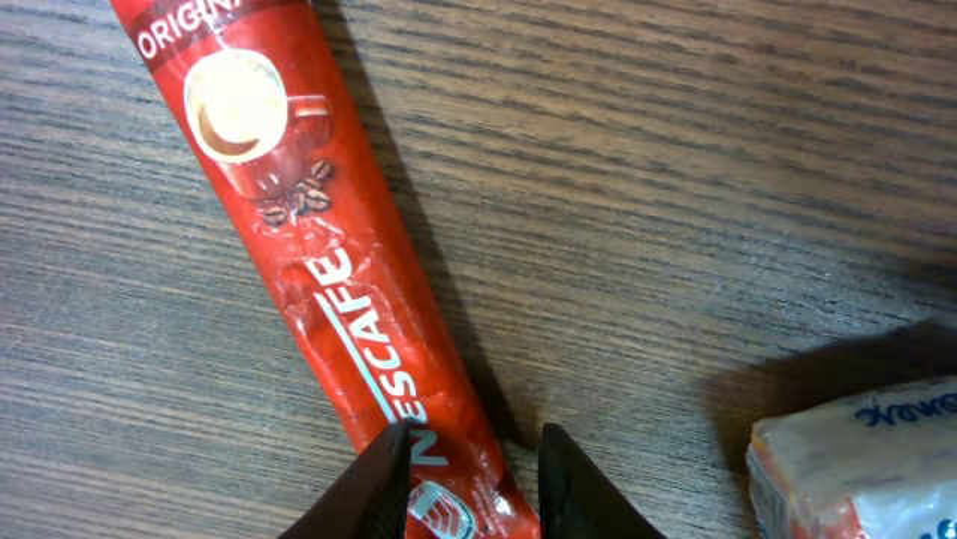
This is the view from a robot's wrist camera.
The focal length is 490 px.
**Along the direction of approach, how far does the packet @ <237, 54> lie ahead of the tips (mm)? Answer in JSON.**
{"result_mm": 9}

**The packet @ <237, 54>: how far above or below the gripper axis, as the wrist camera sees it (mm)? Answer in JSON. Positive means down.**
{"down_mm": -70}

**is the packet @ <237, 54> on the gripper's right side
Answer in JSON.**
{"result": false}

